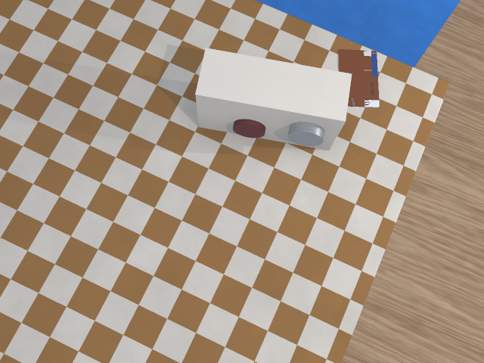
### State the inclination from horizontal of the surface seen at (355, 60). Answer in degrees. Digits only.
0

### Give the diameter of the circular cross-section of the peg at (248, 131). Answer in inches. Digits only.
1.6

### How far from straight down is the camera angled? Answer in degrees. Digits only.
17

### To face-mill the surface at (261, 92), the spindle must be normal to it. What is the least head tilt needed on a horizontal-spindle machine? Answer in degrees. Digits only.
90

